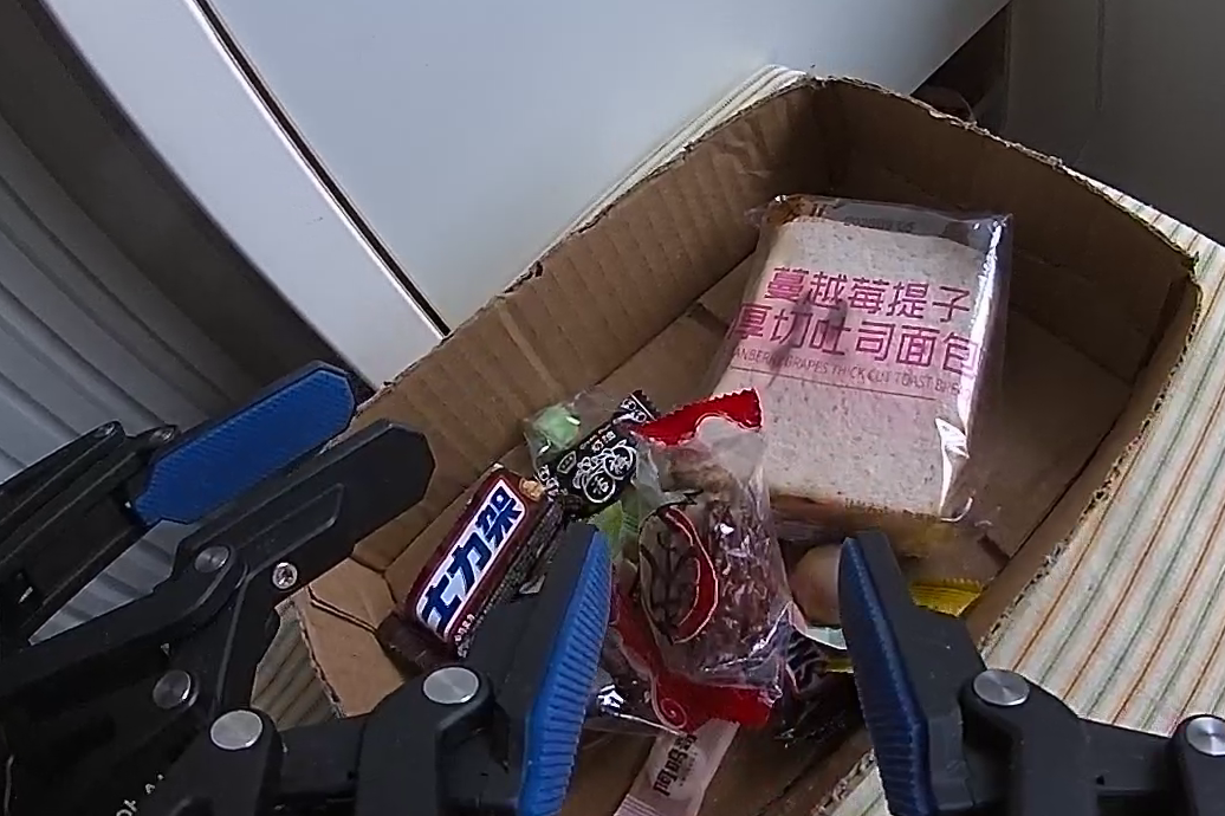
Question: The red-topped dark snack bag @ column 710, row 569 doesn't move. Which direction in the frame, up or down, does the cardboard box @ column 630, row 303 have to travel to reach it?
A: up
B: down
Answer: B

Question: The cardboard box @ column 630, row 303 stays put; to reach it, must the red-topped dark snack bag @ column 710, row 569 move farther from the camera or closer to it?
A: closer
B: farther
Answer: B

Question: Is the red-topped dark snack bag @ column 710, row 569 more than 2 cm wide?
A: Yes
B: No
Answer: A

